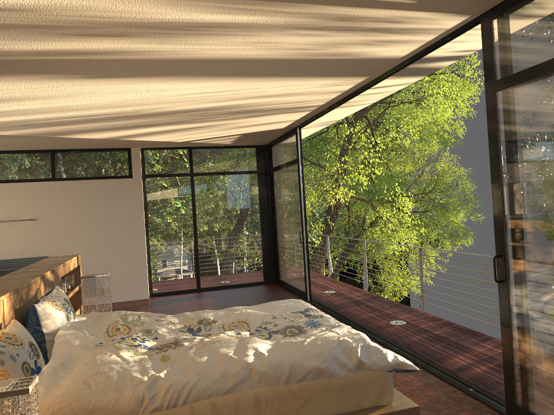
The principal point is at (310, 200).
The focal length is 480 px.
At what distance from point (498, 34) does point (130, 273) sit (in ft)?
22.0

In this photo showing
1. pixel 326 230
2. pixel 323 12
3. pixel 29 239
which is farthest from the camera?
pixel 326 230

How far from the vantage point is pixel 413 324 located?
5175mm

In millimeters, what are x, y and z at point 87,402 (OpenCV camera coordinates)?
(-1010, 919, 2167)

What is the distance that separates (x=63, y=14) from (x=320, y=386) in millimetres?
2030

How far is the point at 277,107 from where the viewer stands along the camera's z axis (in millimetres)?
4794

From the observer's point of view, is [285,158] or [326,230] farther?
[326,230]

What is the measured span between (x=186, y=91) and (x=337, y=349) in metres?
2.00

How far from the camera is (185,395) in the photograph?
2.28m

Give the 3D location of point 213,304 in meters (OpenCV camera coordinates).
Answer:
(-1.42, 1.52, 6.99)

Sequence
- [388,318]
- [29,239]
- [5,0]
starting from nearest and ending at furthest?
1. [5,0]
2. [388,318]
3. [29,239]

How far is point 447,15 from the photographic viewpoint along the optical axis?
9.23ft

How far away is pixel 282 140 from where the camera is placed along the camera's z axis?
24.8 feet

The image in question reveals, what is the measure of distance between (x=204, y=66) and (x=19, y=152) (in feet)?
19.6

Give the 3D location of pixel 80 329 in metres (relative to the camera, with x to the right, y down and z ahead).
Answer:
(-1.46, 0.82, 3.04)

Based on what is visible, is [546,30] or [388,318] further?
[388,318]

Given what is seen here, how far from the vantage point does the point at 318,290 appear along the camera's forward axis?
296 inches

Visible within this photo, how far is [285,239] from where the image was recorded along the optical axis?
7.78m

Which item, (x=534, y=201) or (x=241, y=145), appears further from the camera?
(x=241, y=145)

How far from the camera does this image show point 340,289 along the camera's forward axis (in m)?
7.49

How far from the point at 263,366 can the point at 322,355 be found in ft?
1.04

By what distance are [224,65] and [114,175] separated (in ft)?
18.4

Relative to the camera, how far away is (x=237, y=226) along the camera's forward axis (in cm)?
838
